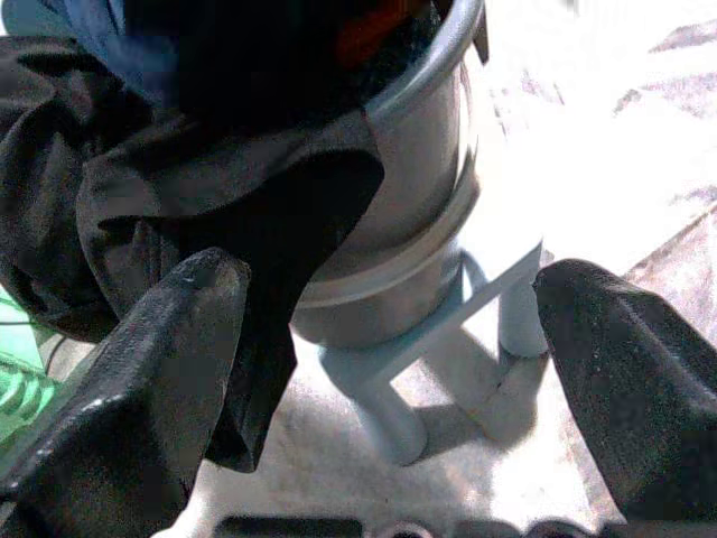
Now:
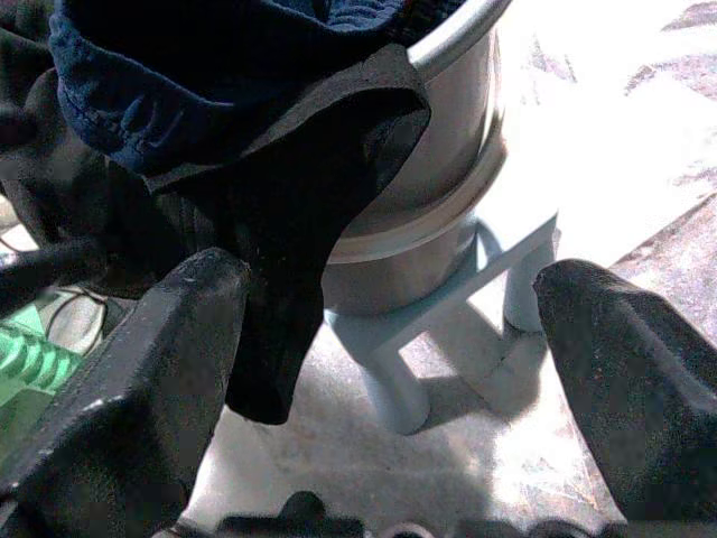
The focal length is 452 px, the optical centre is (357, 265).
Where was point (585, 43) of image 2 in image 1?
[572, 67]
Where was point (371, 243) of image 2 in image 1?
[347, 284]
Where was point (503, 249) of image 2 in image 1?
[488, 279]
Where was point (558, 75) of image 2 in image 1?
[545, 99]
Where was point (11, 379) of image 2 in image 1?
[9, 416]
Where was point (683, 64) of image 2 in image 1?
[669, 85]
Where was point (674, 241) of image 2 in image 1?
[668, 262]
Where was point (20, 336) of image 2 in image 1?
[19, 373]
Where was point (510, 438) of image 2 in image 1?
[508, 467]
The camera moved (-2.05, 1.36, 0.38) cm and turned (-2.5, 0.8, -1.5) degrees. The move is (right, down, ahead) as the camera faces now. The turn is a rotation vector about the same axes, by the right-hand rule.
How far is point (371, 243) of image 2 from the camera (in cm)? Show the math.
Same point in image 1: (347, 284)
Lens distortion: small
With the camera's turn undone = (347, 284) rotated by (2.5, -0.8, 1.5) degrees = (340, 264)
Shift in x = 340 - 371 = -31 px
Pixels from centre = 340 - 357 = -17 px
Depth = (focal length * move right - pixels from centre * move ahead) / shift = (452 * (-2.05) - (-17) * 0.38) / (-31) = (-926.6 - (-6.46)) / (-31) = -920.14 / (-31) = 29.7 cm
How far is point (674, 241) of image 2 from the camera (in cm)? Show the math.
Same point in image 1: (668, 262)
Lens distortion: small
With the camera's turn undone = (668, 262) rotated by (2.5, -0.8, 1.5) degrees = (659, 250)
Shift in x = 659 - 674 = -15 px
Pixels from centre = 659 - 357 = 302 px
Depth = (focal length * move right - pixels from centre * move ahead) / shift = (452 * (-2.05) - 302 * 0.38) / (-15) = (-926.6 - 114.76) / (-15) = -1041.36 / (-15) = 69.4 cm
